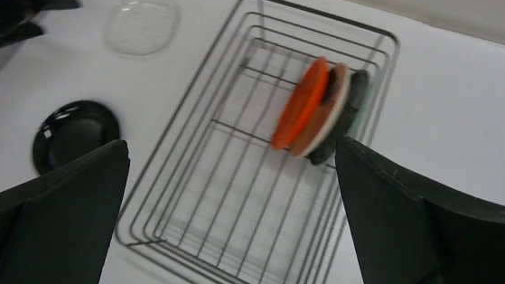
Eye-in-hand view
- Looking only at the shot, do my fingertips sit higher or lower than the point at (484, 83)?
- In the shot, the fingertips appear lower than the point at (484, 83).
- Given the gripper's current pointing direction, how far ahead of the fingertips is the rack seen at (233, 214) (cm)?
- Roughly 12.5 cm ahead of the tips.
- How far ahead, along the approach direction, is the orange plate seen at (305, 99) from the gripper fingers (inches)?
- About 8.9 in.
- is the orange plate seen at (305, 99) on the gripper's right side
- yes
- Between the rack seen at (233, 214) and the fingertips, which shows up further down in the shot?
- The rack seen at (233, 214) is further down in the shot.
